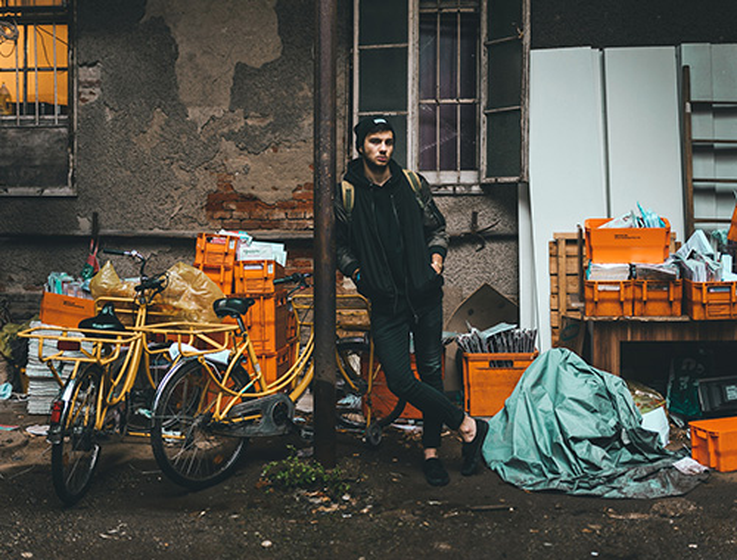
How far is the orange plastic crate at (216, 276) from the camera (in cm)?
532.4
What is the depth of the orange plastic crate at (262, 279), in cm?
528.5
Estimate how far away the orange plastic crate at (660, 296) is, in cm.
470.7
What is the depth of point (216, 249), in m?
5.336
